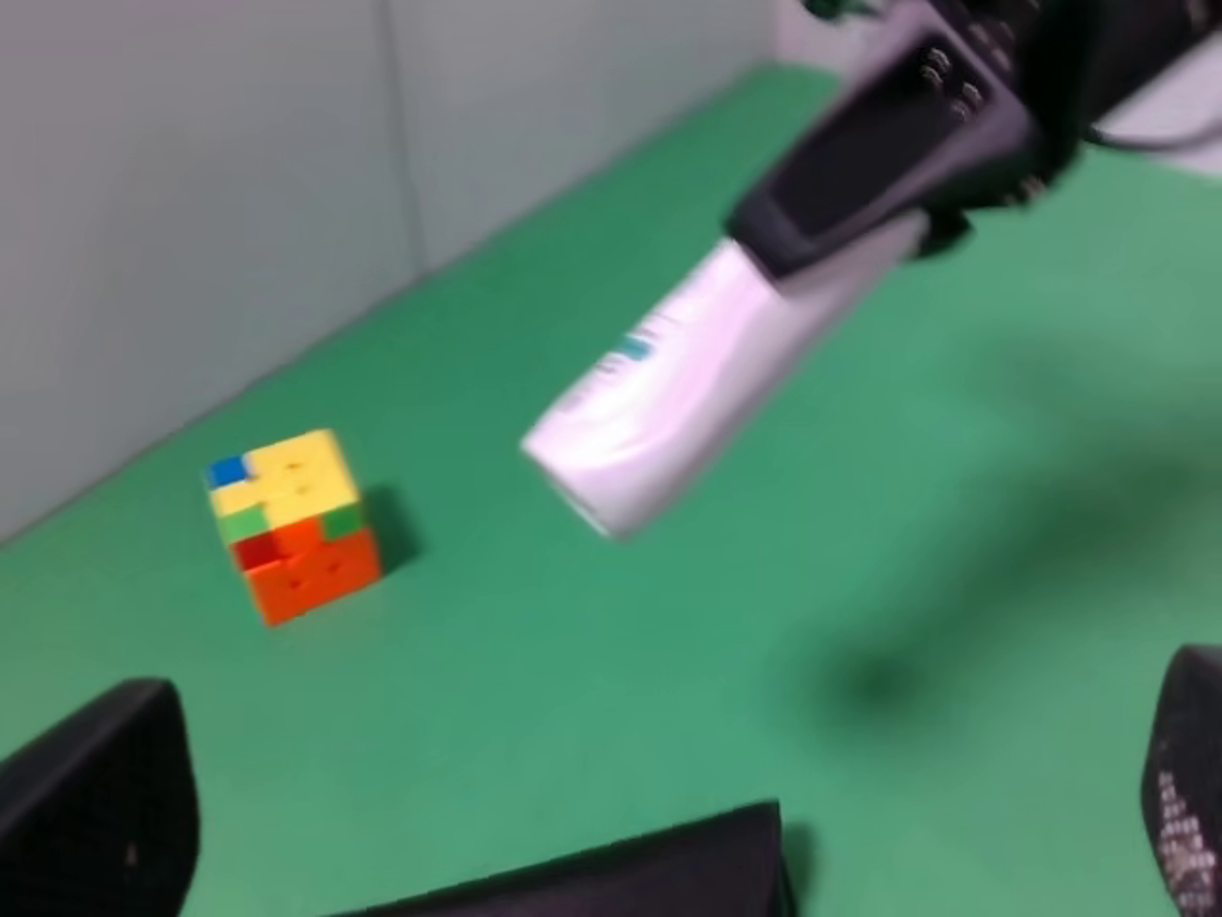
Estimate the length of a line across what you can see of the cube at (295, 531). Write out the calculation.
Actual span ≈ 6.9 cm
Opposite edges: (265, 448), (323, 604)
Apparent span = √((323 - 265)² + (604 - 448)²) = 166 px
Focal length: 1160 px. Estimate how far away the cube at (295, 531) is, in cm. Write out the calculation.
Distance from the camera = focal length × actual span / apparent span = 1160 × 6.9 / 166 = 48.2 cm
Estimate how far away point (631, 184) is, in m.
0.749
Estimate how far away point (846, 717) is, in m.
0.441
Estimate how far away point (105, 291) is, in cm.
52.4
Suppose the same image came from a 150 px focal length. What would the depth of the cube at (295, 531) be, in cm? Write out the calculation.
Distance from the camera = focal length × actual span / apparent span = 150 × 6.9 / 166 = 6.2 cm
